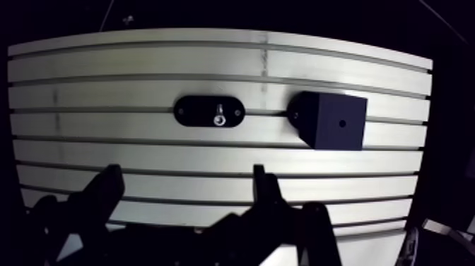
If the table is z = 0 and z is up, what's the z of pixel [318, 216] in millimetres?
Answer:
304 millimeters
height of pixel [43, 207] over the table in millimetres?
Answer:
298 millimeters
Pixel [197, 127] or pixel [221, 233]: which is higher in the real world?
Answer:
pixel [221, 233]
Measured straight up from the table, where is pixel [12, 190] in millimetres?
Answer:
20 millimeters
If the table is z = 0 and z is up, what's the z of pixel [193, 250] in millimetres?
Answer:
325 millimeters
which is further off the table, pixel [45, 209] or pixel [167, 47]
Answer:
pixel [45, 209]
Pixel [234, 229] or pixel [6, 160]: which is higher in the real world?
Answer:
pixel [234, 229]
